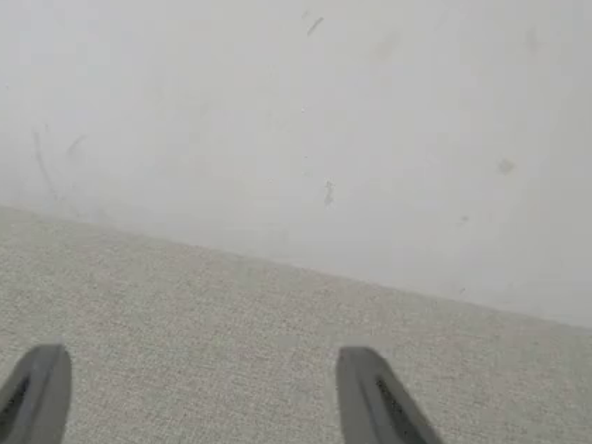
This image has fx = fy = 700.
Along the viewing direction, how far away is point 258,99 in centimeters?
Around 54.9 cm
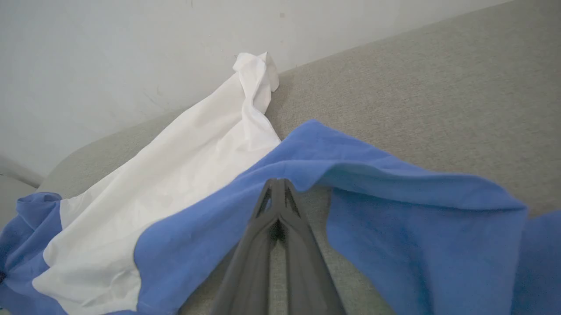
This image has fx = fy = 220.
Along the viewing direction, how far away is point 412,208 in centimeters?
Around 14.5 cm
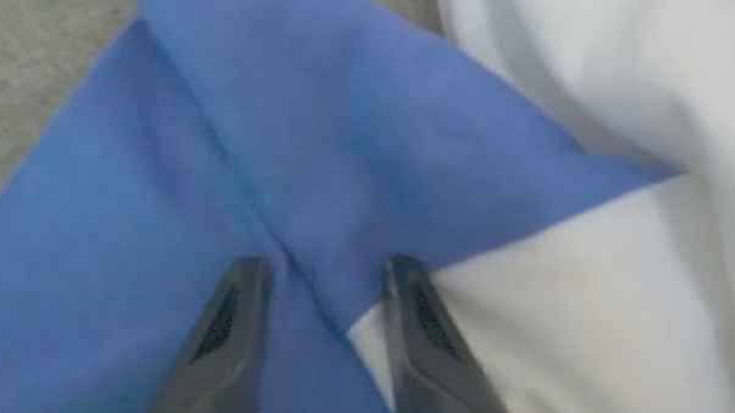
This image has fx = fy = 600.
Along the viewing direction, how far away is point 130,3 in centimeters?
Around 11.4 cm
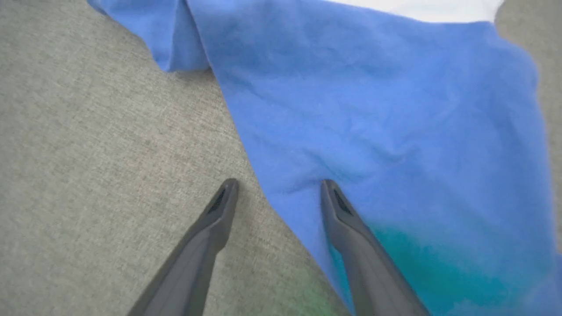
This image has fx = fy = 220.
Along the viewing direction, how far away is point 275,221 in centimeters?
Around 9.9 cm
